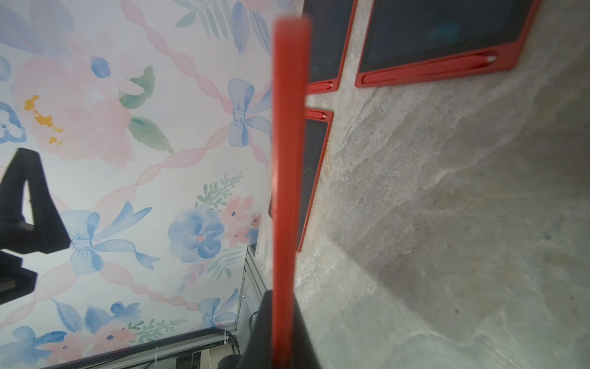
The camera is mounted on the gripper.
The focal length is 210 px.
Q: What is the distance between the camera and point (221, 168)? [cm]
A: About 50.4 centimeters
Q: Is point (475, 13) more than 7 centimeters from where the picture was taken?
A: Yes
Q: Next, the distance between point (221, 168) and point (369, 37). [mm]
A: About 388 millimeters
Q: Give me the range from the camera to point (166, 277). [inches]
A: About 21.4 inches
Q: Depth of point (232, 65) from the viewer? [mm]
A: About 431 millimeters
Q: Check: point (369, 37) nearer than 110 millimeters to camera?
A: No
